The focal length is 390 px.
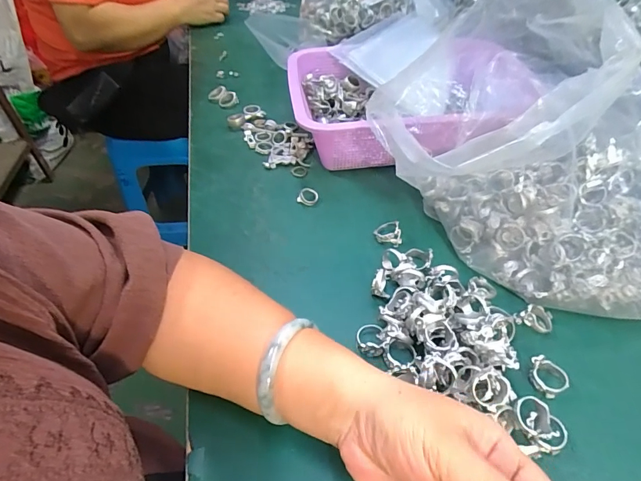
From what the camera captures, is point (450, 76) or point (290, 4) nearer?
point (450, 76)

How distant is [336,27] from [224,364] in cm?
60.0

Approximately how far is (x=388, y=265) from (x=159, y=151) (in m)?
0.849

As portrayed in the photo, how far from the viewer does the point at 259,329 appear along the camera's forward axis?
261 mm

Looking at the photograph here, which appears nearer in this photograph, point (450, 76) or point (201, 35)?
point (450, 76)

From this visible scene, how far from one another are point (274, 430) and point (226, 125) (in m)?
0.420

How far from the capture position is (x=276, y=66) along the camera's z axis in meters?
0.627

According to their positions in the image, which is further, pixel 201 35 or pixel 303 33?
pixel 201 35

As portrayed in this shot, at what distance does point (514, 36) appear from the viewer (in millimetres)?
393

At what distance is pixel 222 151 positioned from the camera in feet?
1.715

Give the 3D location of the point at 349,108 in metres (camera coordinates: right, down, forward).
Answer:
(0.039, -0.175, 0.523)

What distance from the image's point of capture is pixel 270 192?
468 mm

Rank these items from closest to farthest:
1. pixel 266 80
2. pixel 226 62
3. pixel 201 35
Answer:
pixel 266 80, pixel 226 62, pixel 201 35

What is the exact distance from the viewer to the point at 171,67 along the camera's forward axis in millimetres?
934

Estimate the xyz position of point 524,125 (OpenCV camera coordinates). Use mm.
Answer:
(139, -78, 270)

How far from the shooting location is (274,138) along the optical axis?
534 millimetres

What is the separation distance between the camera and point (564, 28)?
358mm

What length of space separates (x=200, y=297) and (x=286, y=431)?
111 millimetres

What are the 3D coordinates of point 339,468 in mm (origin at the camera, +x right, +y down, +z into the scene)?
(13, 149, 258)

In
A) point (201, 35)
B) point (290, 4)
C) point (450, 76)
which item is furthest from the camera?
point (290, 4)

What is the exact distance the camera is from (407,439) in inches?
7.46

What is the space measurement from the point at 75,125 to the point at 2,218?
823 mm

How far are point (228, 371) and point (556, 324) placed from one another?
10.84 inches
